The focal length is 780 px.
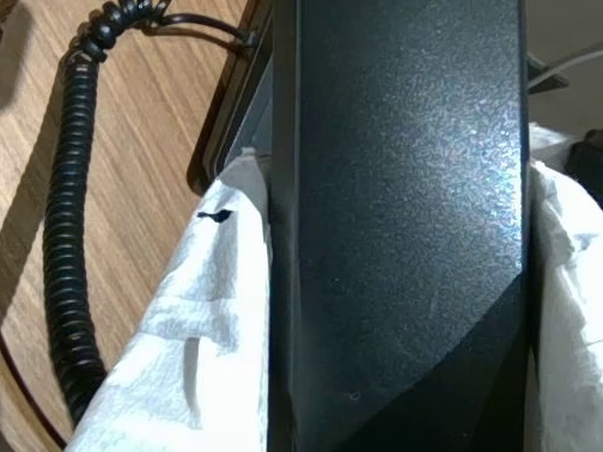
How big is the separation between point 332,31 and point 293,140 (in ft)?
0.052

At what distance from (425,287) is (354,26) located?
0.117 ft

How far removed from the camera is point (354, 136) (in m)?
0.102

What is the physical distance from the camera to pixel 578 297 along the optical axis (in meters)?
0.082

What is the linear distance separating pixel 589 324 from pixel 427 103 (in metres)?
0.038

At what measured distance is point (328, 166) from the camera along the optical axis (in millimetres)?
102

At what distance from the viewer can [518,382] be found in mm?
97

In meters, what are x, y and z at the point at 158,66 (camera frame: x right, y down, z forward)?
(-0.073, -0.083, 0.409)

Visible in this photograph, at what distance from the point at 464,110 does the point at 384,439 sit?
44mm

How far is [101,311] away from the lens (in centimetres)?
37.3

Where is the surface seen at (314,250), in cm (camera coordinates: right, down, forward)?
(0.2, 0.3, 10.0)

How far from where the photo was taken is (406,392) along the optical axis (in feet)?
0.323

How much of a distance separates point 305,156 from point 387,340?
0.026 metres

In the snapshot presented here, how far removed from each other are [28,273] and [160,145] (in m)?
0.096

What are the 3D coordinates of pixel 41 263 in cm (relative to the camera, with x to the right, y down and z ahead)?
(-11.7, 1.7, 35.8)

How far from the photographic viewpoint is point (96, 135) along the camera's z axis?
382 millimetres

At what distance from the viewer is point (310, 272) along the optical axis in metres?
0.100

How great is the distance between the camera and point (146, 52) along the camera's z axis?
0.405 metres
